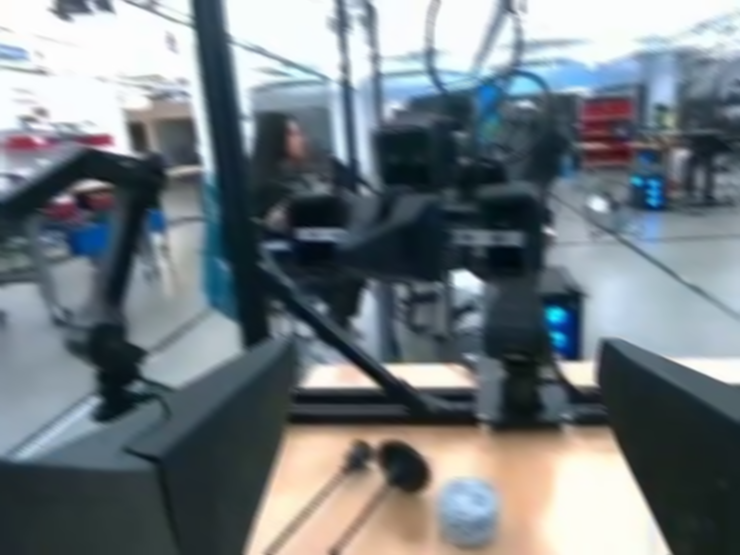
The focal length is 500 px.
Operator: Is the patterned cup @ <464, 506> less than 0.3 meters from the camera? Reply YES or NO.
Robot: NO.
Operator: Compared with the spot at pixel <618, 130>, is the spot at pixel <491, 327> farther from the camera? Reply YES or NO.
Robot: NO.
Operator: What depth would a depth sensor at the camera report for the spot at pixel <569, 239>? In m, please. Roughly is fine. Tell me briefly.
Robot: 4.7 meters or so.
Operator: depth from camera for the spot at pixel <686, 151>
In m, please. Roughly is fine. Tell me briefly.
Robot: I'd say 5.0 meters.
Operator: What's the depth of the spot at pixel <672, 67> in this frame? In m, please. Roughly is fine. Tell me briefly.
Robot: The spot at pixel <672, 67> sits about 4.8 meters away.
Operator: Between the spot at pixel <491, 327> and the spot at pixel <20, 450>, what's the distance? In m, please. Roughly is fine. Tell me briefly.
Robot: Roughly 2.4 meters in a straight line.
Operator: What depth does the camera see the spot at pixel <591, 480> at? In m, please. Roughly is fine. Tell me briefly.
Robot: 0.5 meters, roughly.
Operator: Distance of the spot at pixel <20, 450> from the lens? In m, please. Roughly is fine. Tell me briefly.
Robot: 2.2 meters from the camera.
